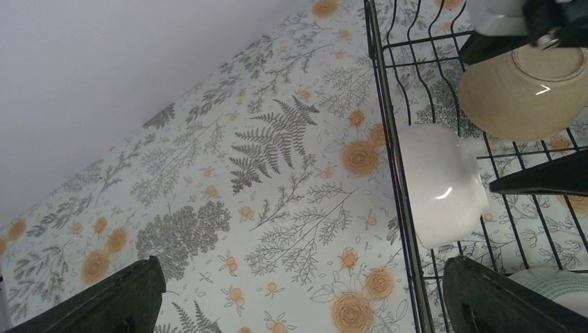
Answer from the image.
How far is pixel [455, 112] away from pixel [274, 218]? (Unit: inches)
That's roughly 10.0 inches.
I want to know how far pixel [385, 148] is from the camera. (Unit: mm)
Close to 362 millimetres.
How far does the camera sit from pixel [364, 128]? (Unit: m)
Approximately 0.378 metres.
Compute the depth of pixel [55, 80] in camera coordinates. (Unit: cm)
34.2 centimetres from the camera.
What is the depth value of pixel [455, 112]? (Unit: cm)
Looks like 36.2 centimetres.
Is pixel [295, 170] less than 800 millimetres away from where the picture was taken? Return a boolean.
True
